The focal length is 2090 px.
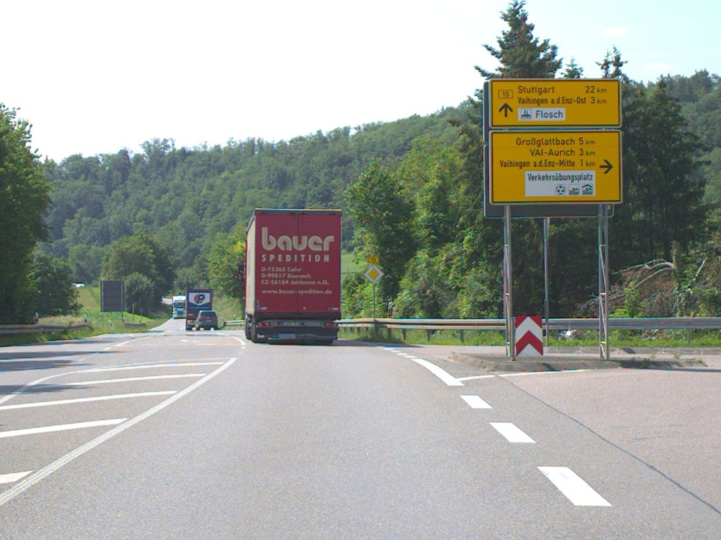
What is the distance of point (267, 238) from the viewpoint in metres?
60.1

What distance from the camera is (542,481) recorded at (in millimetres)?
15826

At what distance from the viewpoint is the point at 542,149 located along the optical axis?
42.8 metres

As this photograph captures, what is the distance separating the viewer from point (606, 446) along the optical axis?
19468 millimetres

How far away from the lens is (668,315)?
2378 inches

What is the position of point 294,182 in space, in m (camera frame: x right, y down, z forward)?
(-1.91, -2.51, 60.26)

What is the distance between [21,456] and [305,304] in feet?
139

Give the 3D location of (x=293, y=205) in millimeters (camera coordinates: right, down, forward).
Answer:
(-1918, -1836, 60299)

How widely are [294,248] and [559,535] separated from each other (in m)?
48.1

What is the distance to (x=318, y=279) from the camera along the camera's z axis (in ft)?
198

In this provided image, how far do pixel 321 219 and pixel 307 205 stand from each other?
576 mm

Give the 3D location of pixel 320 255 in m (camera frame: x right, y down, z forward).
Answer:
(-1.16, -0.42, 60.35)

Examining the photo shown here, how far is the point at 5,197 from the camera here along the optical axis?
76.5 m

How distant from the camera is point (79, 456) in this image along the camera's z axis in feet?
57.8

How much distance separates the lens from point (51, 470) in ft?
53.4

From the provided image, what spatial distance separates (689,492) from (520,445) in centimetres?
448
